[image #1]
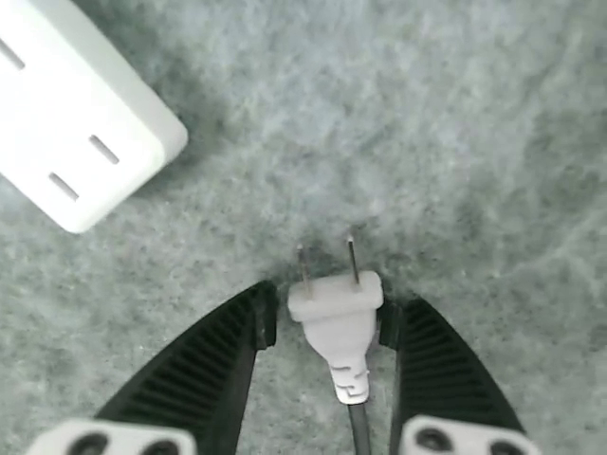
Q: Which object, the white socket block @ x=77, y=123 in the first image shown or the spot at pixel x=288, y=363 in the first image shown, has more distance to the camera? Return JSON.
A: {"estimate": "spot at pixel x=288, y=363 in the first image shown"}
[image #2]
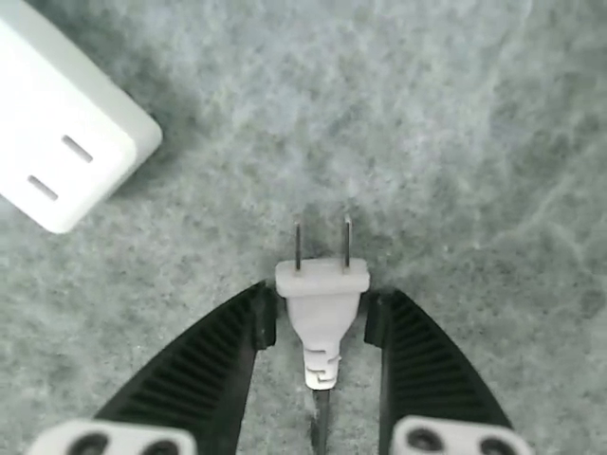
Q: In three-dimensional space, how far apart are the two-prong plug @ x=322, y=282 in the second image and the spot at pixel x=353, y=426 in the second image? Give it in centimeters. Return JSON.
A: {"estimate_cm": 6.2}
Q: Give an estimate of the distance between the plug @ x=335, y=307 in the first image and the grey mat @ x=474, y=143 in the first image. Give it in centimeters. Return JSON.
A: {"estimate_cm": 5.4}
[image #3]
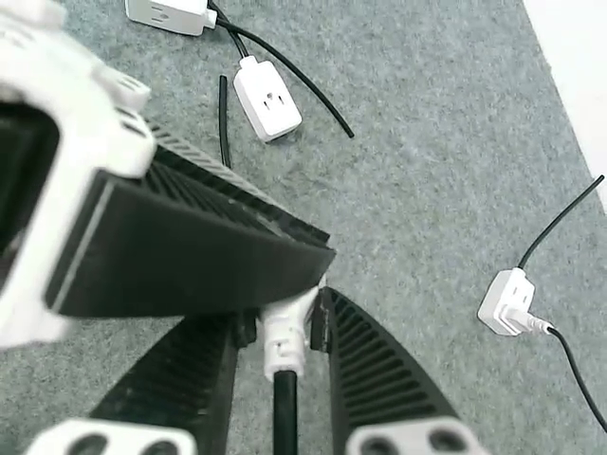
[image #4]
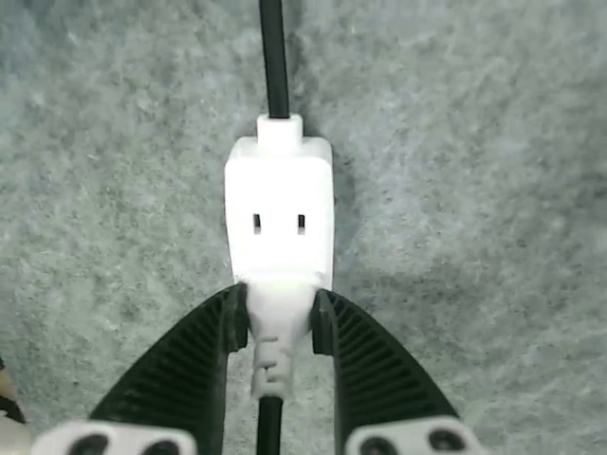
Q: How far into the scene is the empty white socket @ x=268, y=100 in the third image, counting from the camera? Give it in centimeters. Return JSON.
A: {"estimate_cm": 31.4}
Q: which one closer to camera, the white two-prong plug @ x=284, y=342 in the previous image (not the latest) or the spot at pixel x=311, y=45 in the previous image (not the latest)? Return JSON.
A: {"estimate": "white two-prong plug @ x=284, y=342 in the previous image (not the latest)"}
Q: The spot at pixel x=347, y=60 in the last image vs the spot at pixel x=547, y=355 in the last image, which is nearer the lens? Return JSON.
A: {"estimate": "spot at pixel x=347, y=60 in the last image"}
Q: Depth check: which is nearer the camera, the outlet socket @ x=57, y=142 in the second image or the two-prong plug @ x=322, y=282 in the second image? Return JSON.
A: {"estimate": "outlet socket"}
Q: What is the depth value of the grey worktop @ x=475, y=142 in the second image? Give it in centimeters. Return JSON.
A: {"estimate_cm": 11.0}
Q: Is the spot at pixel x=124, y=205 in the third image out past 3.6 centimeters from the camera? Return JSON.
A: {"estimate": true}
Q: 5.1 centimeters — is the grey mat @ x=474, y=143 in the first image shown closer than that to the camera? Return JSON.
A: {"estimate": false}
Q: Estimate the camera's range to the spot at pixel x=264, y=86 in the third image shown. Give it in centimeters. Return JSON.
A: {"estimate_cm": 31.5}
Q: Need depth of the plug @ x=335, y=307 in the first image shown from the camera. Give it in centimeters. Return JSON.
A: {"estimate_cm": 11.5}
